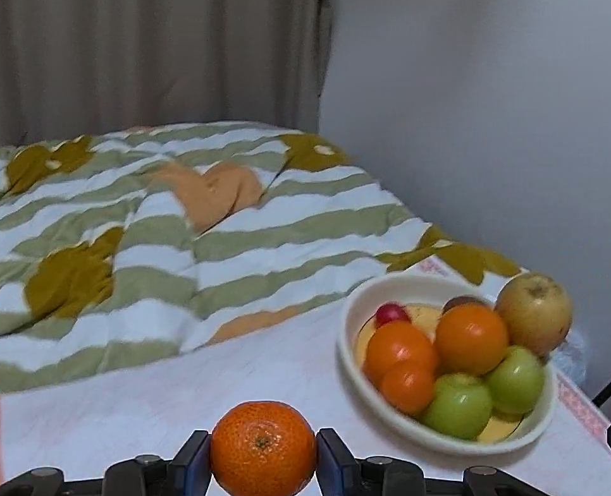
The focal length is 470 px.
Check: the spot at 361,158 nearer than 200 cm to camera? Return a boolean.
True
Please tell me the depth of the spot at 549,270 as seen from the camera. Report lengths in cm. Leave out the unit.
90.6
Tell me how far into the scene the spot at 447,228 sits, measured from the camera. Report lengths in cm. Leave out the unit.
113.4
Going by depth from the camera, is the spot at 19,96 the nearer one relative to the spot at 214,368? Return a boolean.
False
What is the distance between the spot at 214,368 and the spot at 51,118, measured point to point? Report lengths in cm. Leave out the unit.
115.9
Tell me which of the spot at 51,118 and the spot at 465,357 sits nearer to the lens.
spot at 465,357
